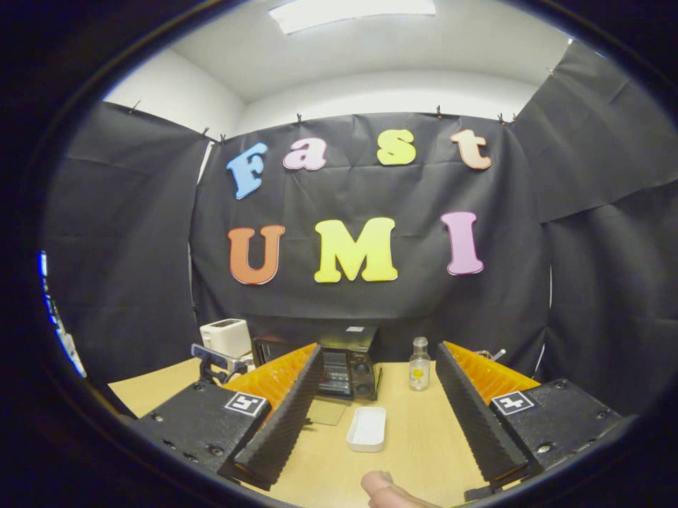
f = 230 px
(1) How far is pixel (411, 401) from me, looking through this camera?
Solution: 45.7 cm.
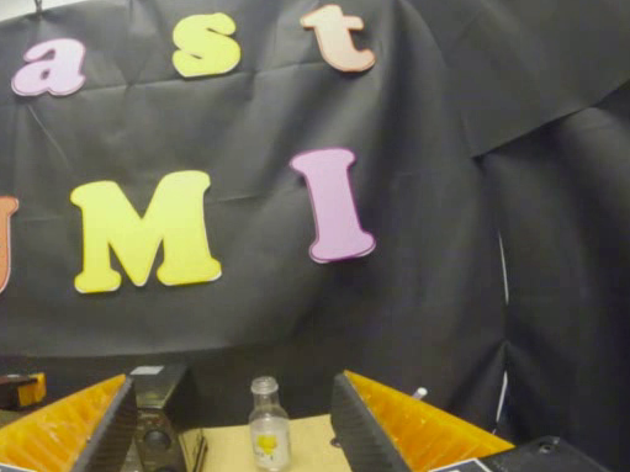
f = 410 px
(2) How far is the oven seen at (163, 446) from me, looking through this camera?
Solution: 41.8 cm.
